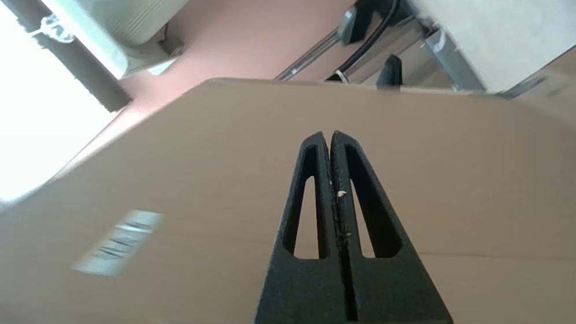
What's the range from the camera to point 84,76?
Answer:
1.34 metres
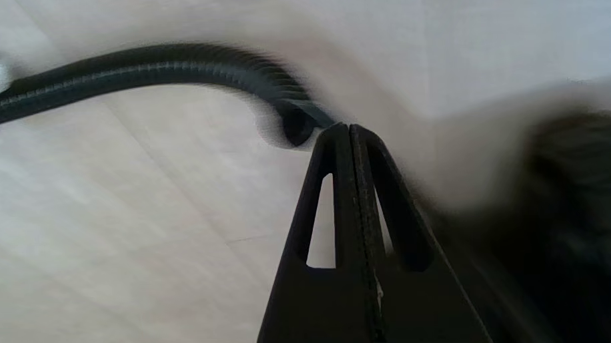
What's the range from the camera to point 379,66?
Answer:
0.29 metres
